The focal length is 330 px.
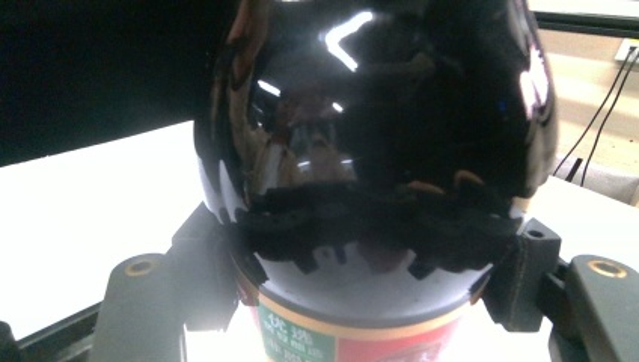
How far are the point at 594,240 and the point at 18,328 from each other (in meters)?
0.443

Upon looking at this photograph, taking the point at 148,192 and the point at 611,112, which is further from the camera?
the point at 611,112

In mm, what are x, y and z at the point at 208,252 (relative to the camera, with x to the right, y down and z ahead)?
(-24, 16, 72)

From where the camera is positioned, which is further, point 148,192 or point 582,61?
point 582,61

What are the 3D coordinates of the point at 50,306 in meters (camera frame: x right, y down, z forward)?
(-0.174, 0.082, 0.211)

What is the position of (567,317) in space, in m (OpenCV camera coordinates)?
(0.051, 0.028, 0.067)

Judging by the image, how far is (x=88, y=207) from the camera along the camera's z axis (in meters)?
0.300

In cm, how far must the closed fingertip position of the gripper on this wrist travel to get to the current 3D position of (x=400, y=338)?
5.1

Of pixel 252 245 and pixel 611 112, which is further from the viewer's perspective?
pixel 611 112

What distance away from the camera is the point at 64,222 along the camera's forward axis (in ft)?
0.928

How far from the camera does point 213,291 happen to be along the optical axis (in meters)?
0.075

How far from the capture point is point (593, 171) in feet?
3.983

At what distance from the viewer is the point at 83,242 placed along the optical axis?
0.858 feet

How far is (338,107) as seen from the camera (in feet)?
0.162

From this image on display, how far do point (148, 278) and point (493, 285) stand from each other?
3.17 inches

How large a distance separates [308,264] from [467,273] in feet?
0.102

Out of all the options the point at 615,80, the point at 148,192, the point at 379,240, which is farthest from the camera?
the point at 615,80

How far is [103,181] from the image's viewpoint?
1.102 feet

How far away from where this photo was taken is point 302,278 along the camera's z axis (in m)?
0.063

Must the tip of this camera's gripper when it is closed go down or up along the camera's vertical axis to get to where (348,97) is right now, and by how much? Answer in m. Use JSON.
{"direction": "up", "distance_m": 0.019}

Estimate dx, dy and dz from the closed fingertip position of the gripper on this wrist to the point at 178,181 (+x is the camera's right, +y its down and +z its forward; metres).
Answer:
(-0.153, -0.005, 0.223)

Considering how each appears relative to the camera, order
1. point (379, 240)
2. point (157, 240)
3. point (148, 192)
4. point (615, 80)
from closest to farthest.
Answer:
point (379, 240) < point (157, 240) < point (148, 192) < point (615, 80)

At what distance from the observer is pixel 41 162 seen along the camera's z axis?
14.52 inches

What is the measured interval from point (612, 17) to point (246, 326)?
3.271ft

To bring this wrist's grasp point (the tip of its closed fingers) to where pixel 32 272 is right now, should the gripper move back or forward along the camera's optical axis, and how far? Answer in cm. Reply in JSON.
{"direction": "forward", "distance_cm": 12.4}

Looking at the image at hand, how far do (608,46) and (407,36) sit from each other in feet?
4.644

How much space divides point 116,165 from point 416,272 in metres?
0.392
